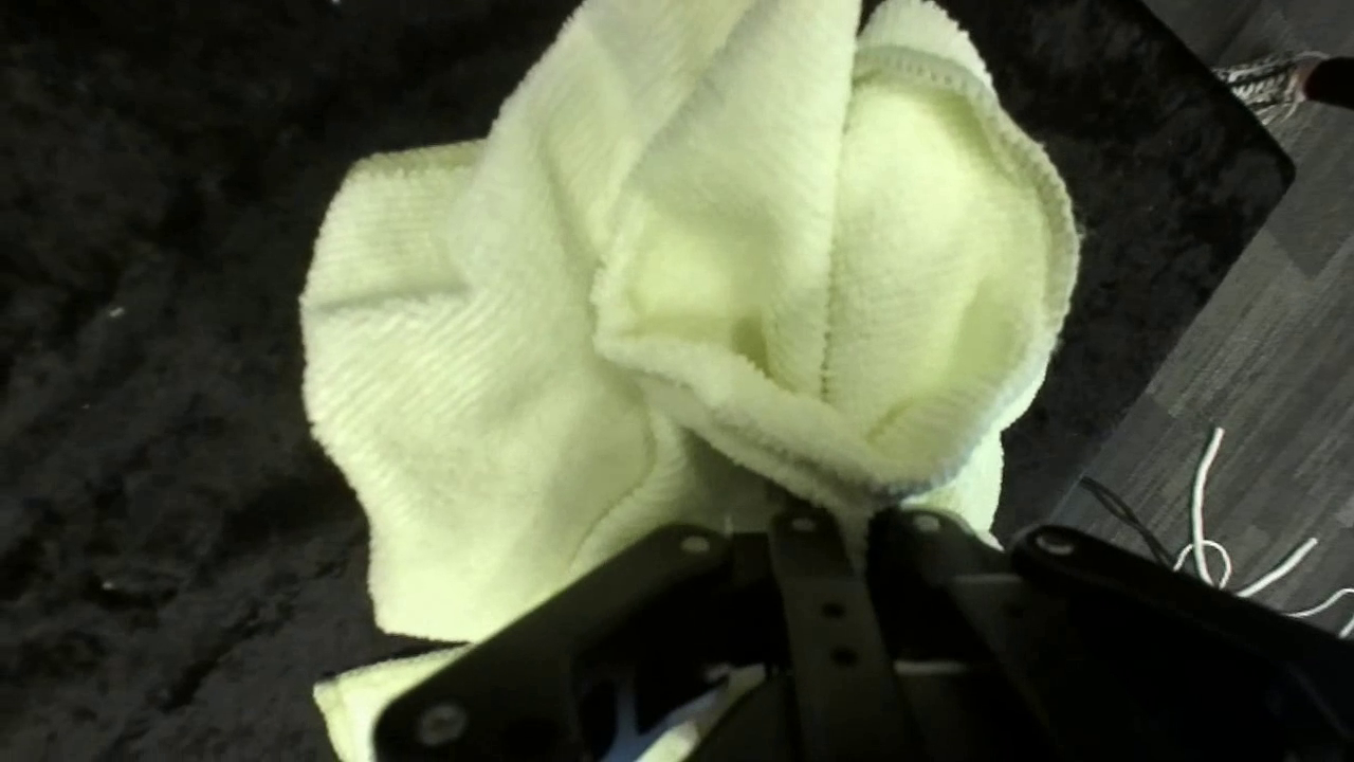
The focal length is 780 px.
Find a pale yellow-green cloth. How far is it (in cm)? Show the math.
Position in the image: (698, 292)
Edges: (306, 370), (1067, 202)
Size in the image = sqrt((1067 - 306)**2 + (370 - 202)**2) = 779 px
Actual size ~ 14.3 cm
Depth = focal length * actual size / size in the image = 780 * 14.3 / 779 = 14.3 cm
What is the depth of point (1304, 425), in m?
1.29
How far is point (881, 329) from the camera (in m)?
0.14
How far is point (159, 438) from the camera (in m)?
0.17
